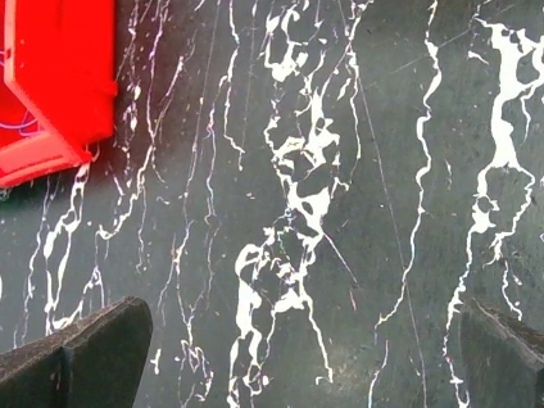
Operator: How far ahead, along the approach direction, is the red bin at column 35, row 12 from the gripper fingers? [centimetres] Just the number.
Robot: 25.5
Operator: State whether the red bin at column 35, row 12 appears left or right of the gripper.
Robot: left
